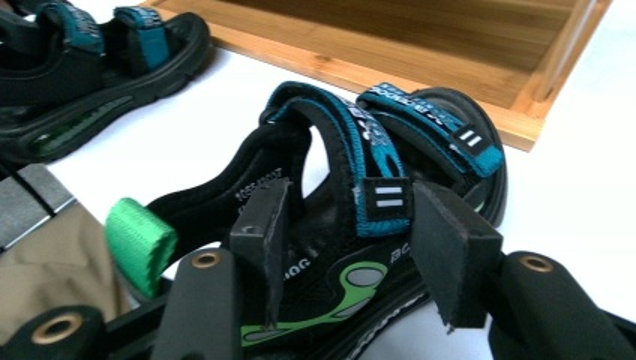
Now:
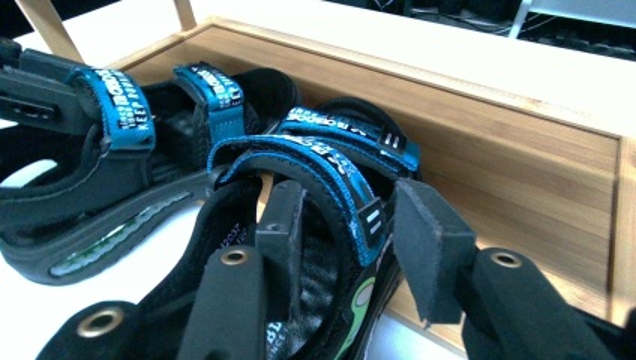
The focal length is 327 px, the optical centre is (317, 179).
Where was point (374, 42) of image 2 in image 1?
out of view
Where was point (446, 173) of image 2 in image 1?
[428, 20]
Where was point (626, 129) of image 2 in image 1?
out of view
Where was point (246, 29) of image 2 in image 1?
out of view
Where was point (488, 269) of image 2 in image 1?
on the gripper
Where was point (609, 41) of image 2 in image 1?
out of view
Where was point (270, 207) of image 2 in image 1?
on the gripper
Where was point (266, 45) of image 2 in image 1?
out of view
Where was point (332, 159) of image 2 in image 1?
moved
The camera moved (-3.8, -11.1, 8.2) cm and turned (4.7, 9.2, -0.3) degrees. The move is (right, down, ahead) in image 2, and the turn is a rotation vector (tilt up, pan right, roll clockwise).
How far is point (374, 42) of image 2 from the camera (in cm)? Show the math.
In image 1: out of view, so can't triangulate
Depth ≈ 36.6 cm
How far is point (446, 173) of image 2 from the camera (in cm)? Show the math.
In image 1: (428, 20)
Lens distortion: small
Without the rotation = (428, 20) rotated by (-4.7, -9.2, 0.3) degrees = (370, 58)
Disparity in y = 58 - 173 = -115 px
Pixels from centre = 58 - 179 = -121 px
Depth = (focal length * move down - pixels from centre * move ahead) / disparity = (327 * (-11.1) - (-121) * 8.2) / (-115) = (-3629.7 - (-992.2)) / (-115) = -2637.5 / (-115) = 22.9 cm
